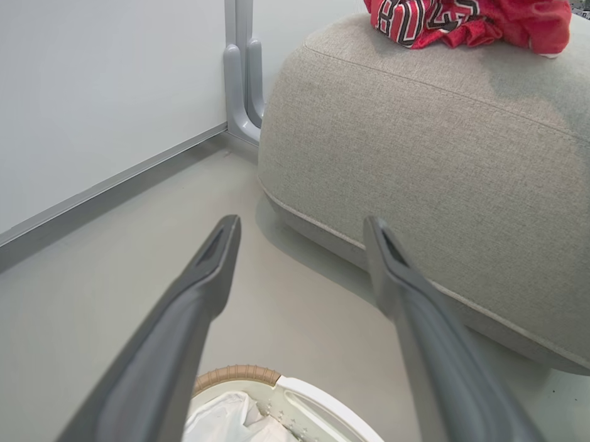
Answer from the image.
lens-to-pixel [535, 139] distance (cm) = 27
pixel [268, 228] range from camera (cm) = 57
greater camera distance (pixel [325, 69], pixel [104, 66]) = pixel [104, 66]
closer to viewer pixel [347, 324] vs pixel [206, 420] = pixel [206, 420]
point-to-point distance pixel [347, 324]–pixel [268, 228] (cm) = 22
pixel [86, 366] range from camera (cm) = 38
